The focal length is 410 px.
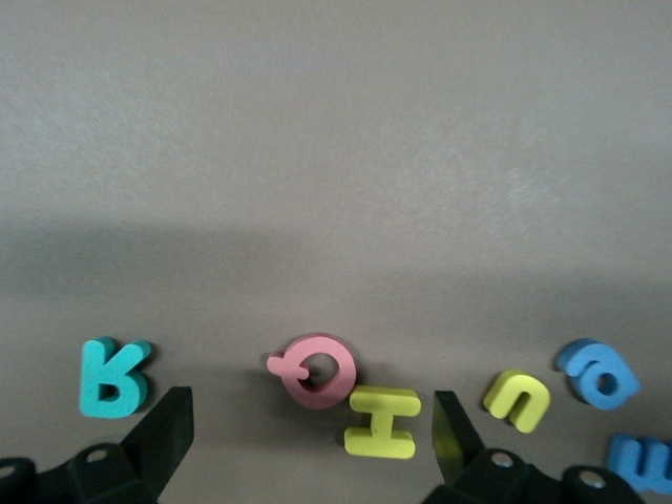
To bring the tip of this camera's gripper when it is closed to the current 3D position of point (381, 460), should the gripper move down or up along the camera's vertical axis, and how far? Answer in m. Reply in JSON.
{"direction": "down", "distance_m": 0.033}

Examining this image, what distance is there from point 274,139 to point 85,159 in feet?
0.263

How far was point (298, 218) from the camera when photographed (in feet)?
0.582

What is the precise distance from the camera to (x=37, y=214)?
0.172 meters

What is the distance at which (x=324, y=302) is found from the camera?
181mm

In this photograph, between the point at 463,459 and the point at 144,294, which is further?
the point at 144,294

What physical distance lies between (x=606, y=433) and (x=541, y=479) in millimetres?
120

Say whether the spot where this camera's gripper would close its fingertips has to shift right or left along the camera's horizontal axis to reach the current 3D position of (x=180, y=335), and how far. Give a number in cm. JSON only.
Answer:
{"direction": "left", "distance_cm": 6.0}

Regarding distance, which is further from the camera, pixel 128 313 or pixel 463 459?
pixel 128 313

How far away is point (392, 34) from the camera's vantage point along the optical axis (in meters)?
0.172

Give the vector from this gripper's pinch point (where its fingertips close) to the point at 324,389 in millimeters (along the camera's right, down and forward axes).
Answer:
(4, -4, 13)

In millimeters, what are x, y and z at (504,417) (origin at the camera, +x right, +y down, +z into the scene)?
(77, 75, 190)

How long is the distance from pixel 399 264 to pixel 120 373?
0.423ft

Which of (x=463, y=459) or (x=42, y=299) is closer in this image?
(x=463, y=459)

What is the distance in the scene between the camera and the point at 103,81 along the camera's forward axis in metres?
0.168

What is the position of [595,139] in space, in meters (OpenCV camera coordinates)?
(0.115, -0.052, 0.180)

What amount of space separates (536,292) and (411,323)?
0.194ft

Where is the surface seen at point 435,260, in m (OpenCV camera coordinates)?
(0.043, 0.002, 0.182)

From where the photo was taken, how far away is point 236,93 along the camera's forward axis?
171 mm

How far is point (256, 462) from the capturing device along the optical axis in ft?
0.611

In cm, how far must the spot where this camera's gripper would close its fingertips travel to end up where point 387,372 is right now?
4.0

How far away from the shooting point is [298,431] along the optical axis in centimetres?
18.6

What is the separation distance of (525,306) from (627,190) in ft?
0.228

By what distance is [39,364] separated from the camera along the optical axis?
0.583ft

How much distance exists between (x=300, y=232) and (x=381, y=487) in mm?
125
